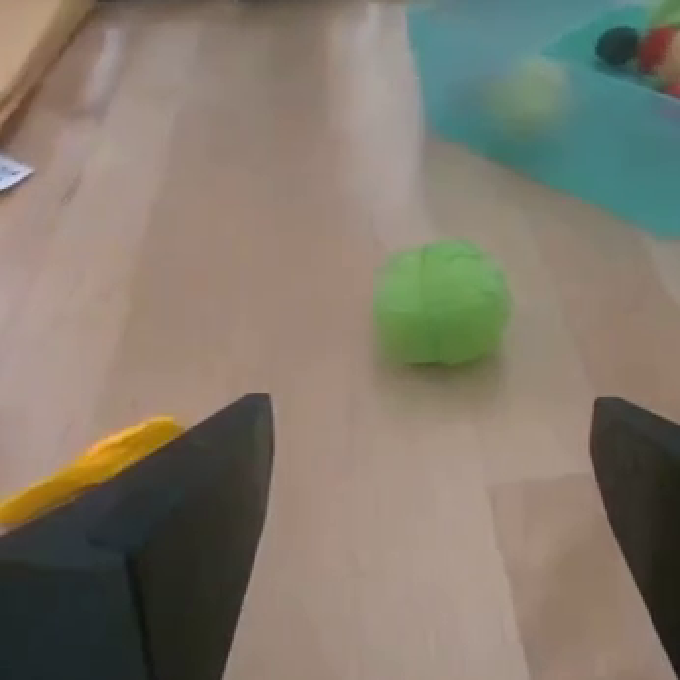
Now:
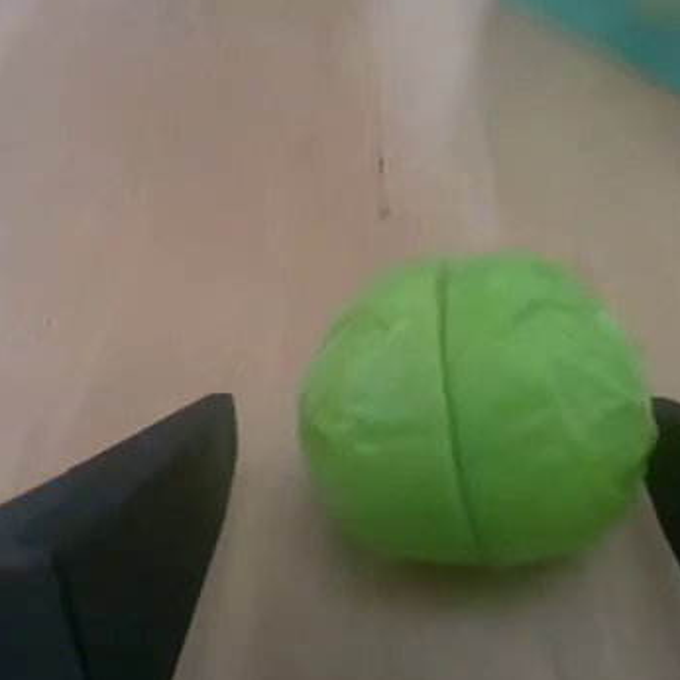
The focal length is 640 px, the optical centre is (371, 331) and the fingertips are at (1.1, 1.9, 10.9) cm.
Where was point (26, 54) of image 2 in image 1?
[173, 182]
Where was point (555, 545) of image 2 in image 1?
[469, 352]
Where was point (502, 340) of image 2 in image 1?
[443, 267]
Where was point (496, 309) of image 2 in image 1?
[441, 258]
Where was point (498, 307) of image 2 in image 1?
[442, 257]
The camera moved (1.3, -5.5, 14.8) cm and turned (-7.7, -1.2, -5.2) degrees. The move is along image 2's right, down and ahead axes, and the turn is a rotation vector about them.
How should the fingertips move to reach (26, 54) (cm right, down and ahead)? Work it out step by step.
Same point in image 1: (173, 182)
Lens distortion: small
Corrected for the turn = (173, 182) rotated by (7.7, 1.2, 5.2) degrees = (198, 71)
Shift in x = 198 − 26 = 172 px
Pixels from centre = 198 − 371 = -173 px
Depth = (focal length × move right − pixels from centre × move ahead) / shift = (640 × 1.3 − (-173) × 14.8) / 172 = (832 − (-2560.4)) / 172 = 3392.4 / 172 = 19.7 cm
Right of the camera ≈ -10.8 cm
Down from the camera ≈ -8.6 cm
From the fingertips = (right, down, depth) − fingertips = (-10.8, -8.6, 19.7) − (1.1, 1.9, 10.9) = (-11.9, -10.5, 8.8) cm
Between the fingers? no
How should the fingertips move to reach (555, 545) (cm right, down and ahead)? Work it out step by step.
Same point in image 1: (469, 352)
Lens distortion: small
Corrected for the turn = (469, 352) rotated by (7.7, 1.2, 5.2) degrees = (485, 275)
Shift in y = 275 − 545 = -270 px
Pixels from centre = 275 − 331 = -56 px
Depth = (focal length × move down − pixels from centre × move ahead) / shift = (640 × (-5.5) − (-56) × 14.8) / (-270) = (-3520 − (-828.8)) / (-270) = -2691.2 / (-270) = 10.0 cm
Right of the camera = (x − centre x) × depth / focal length = (555 − 371) × 10.0 / 640 = 2.9 cm
Down from the camera = (y − centre y) × depth / focal length = (545 − 331) × 10.0 / 640 = 3.3 cm
From the fingertips = (right, down, depth) − fingertips = (2.9, 3.3, 10.0) − (1.1, 1.9, 10.9) = (1.8, 1.4, -0.9) cm
Between the fingers? maybe
